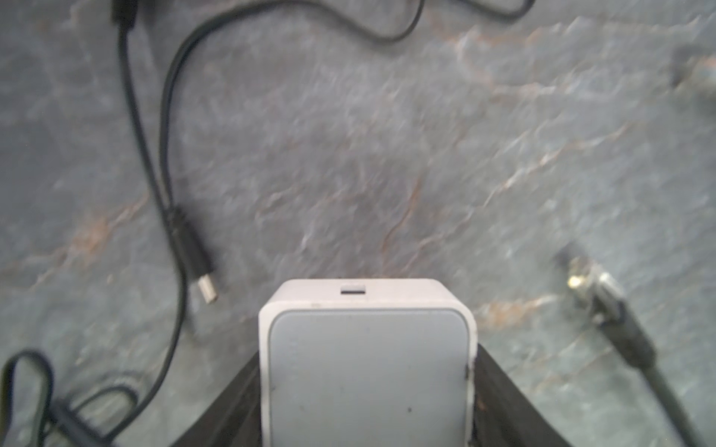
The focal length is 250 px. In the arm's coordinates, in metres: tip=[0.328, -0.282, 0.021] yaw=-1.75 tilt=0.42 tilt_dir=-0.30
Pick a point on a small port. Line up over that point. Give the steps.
Small port: at (354, 289)
Going straight down, the gripper lands at: (360, 365)
Gap right in the image ≈ -0.002 m
Gap up in the image ≈ 0.029 m
Image right, in the arm's axes = (cos(yaw), sin(yaw)) = (cos(-1.75), sin(-1.75)) = (-0.178, -0.984)
Image up, in the arm's axes = (-sin(yaw), cos(yaw)) = (0.984, -0.178)
Move = gap right × image right + gap up × image up = -0.002 × (-0.178, -0.984) + 0.029 × (0.984, -0.178) = (0.029, -0.003) m
Target = tip + move = (0.328, -0.282) + (0.029, -0.003) = (0.357, -0.285) m
Length of the move = √(0.029² + (-0.003)²) = 0.029 m
Already lined up (within 0.02 m)? 0.029 ≥ 0.02, so no
